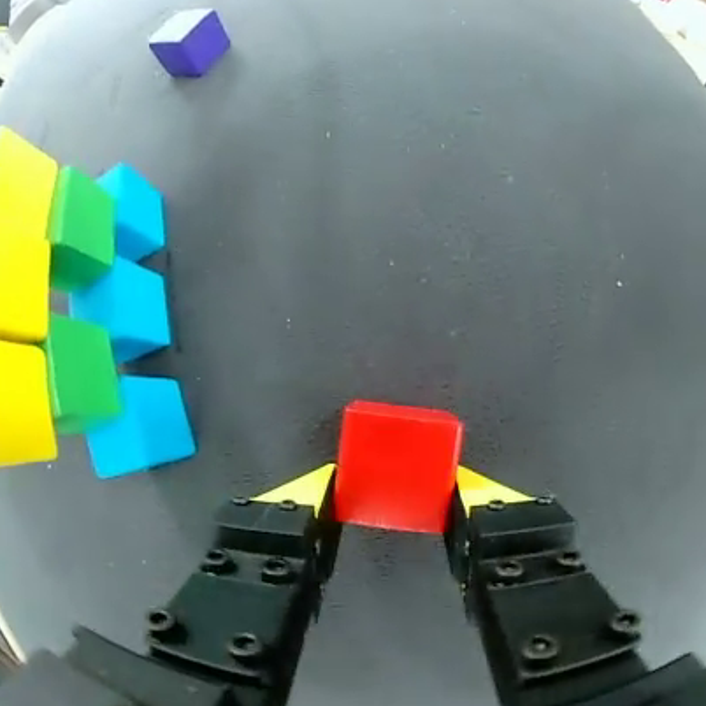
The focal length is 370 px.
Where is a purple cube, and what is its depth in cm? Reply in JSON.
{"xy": [188, 44], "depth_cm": 12.6}
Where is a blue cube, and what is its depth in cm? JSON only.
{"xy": [150, 434], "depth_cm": 9.9}
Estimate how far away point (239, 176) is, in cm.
13.7
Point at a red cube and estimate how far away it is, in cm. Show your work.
Pixel: (399, 452)
Opposite edges: (337, 460), (456, 474)
Apparent span = √((456 - 337)² + (474 - 460)²) = 120 px
True span ≈ 3.1 cm
Distance = focal length × true span / apparent span = 370 × 3.1 / 120 = 9.6 cm
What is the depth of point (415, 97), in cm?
13.9
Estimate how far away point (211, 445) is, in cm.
12.2
